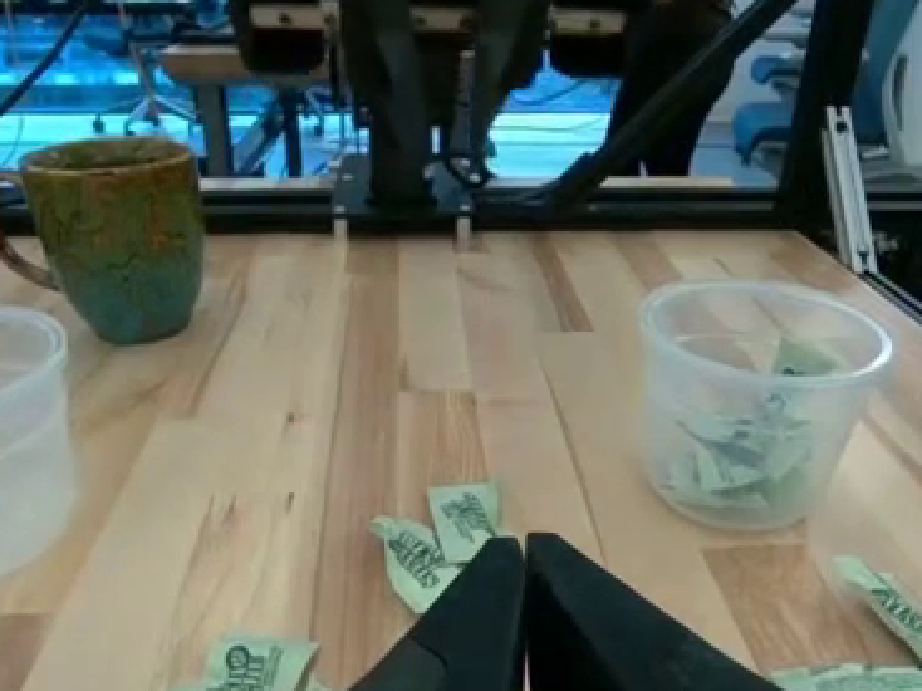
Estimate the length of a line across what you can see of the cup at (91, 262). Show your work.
Physical size ~ 12.7 cm
Edge pixels: (86, 142), (94, 330)
Size in the image = sqrt((94 - 86)**2 + (330 - 142)**2) = 188 px
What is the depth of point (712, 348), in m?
0.40
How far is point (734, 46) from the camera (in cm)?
68.0
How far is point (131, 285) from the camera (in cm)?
50.3
